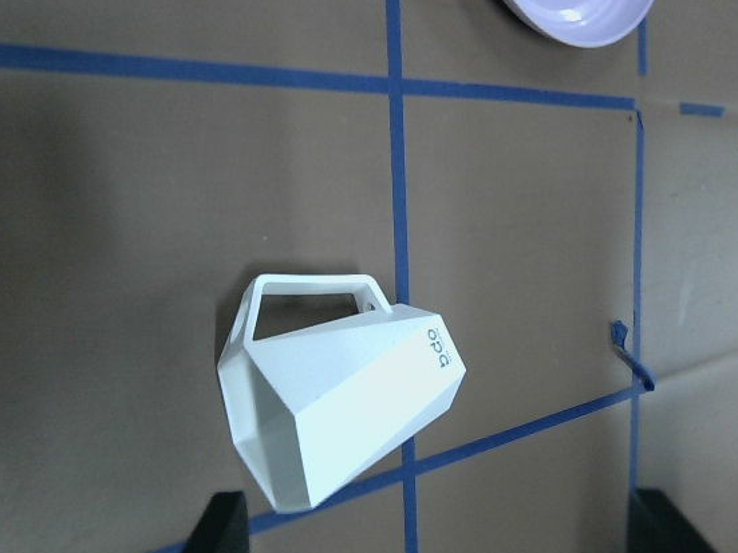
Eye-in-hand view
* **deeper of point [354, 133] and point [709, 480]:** point [709, 480]
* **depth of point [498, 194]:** 41.3 centimeters
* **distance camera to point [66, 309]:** 27.9 centimeters
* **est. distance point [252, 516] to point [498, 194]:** 24.9 centimeters
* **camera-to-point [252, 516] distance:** 33.8 centimeters
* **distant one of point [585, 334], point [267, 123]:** point [585, 334]
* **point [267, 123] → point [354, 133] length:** 5.2 centimeters
